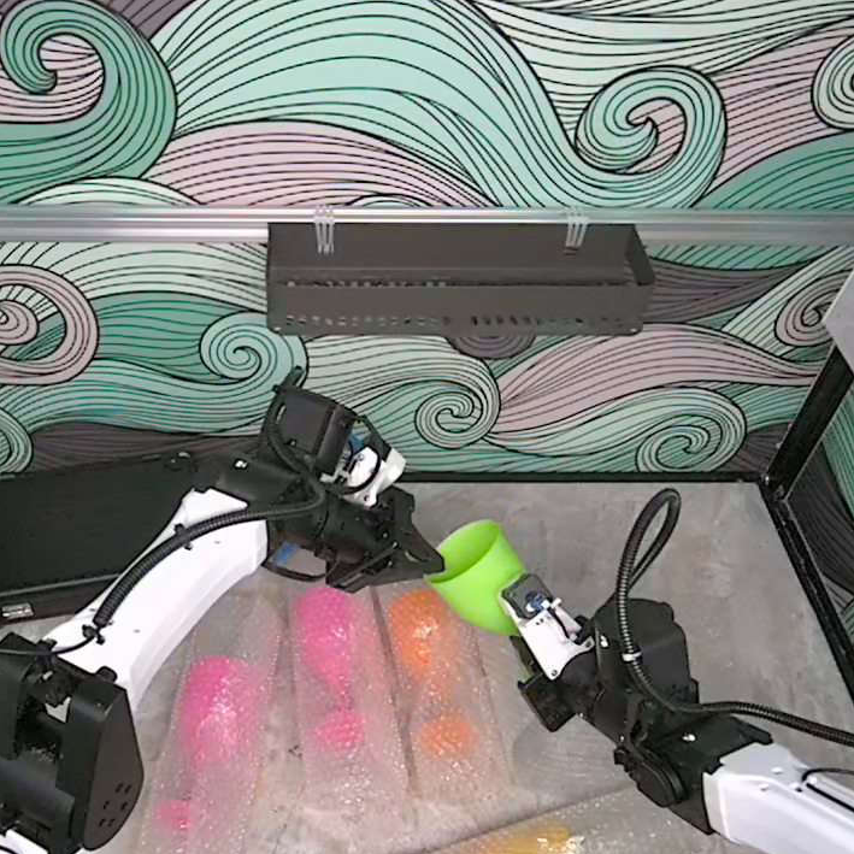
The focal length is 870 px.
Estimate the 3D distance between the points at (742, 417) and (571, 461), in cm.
23.5
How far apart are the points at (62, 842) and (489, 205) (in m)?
0.789
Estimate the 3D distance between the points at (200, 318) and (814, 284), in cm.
74.4
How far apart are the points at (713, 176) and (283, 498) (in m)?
0.650
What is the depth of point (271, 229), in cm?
94.3
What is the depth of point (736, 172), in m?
0.945
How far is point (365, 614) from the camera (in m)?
1.008
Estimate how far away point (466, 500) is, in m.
1.215
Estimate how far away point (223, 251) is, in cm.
102.1
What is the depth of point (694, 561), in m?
1.143
